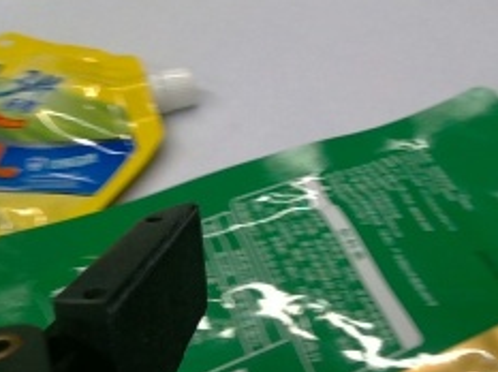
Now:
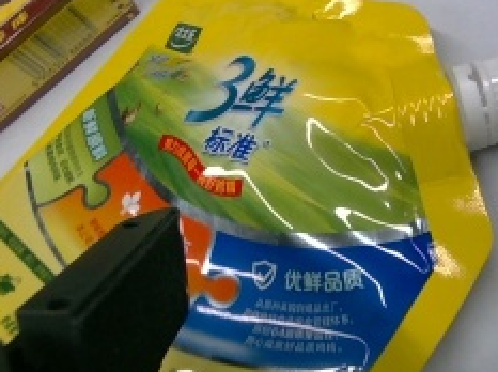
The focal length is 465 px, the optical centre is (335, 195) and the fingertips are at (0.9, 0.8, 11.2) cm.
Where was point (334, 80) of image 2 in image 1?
[87, 78]
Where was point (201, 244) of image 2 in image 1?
out of view
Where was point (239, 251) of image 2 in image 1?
[21, 154]
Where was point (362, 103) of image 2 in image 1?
[103, 86]
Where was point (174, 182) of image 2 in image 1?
out of view
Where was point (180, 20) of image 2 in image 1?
out of view
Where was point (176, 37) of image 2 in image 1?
out of view
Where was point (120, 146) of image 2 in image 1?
out of view
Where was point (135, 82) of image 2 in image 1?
out of view
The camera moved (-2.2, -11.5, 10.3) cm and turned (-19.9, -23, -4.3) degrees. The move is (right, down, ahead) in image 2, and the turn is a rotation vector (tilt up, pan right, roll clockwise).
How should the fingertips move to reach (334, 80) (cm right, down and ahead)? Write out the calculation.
Match in image 1: (87, 78)
Lens distortion: small
Corrected for the turn = (87, 78) rotated by (19.9, 23, 4.3) degrees = (290, -105)
Parallax in y = -105 - 80 = -185 px
Pixels from centre = -105 - 195 = -300 px
Depth = (focal length * move down - pixels from centre * move ahead) / parallax = (465 * (-11.5) - (-300) * 10.3) / (-185) = (-5347.5 - (-3090)) / (-185) = -2257.5 / (-185) = 12.2 cm
Right of the camera = (x - centre x) * depth / focal length = (334 - 335) * 12.2 / 465 = 0.0 cm
Down from the camera = (y - centre y) * depth / focal length = (80 - 195) * 12.2 / 465 = -3.0 cm
Offset = (right, down, depth) - fingertips = (0.0, -3.0, 12.2) - (0.9, 0.8, 11.2) = (-0.9, -3.8, 1.0) cm
Would closing now pinch that exact spot? no
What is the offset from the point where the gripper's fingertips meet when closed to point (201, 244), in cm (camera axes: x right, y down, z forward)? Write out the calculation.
Match in image 1: out of view, so can't triangulate
Depth ~ 11.6 cm
Right of the camera = (x - centre x) * depth / focal length = (201 - 335) * 11.6 / 465 = -3.3 cm
Down from the camera = (y - centre y) * depth / focal length = (244 - 195) * 11.6 / 465 = 1.2 cm
Offset = (right, down, depth) - fingertips = (-3.3, 1.2, 11.6) - (0.9, 0.8, 11.2) = (-4.2, 0.4, 0.4) cm
Would closing now pinch that exact spot? maybe
